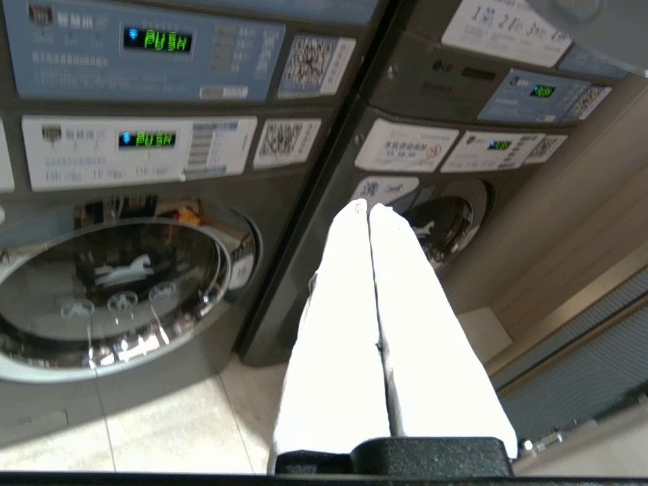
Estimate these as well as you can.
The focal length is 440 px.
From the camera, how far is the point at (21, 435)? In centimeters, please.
I'd estimate 102.7 centimeters.
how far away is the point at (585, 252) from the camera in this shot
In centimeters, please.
155.1 centimeters or so.
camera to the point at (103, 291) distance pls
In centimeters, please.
77.9 centimeters, roughly.
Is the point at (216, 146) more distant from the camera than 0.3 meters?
Yes.
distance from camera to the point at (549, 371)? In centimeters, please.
115.7 centimeters or so.
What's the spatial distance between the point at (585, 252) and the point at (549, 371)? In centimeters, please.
About 59.7 centimeters, straight-line.
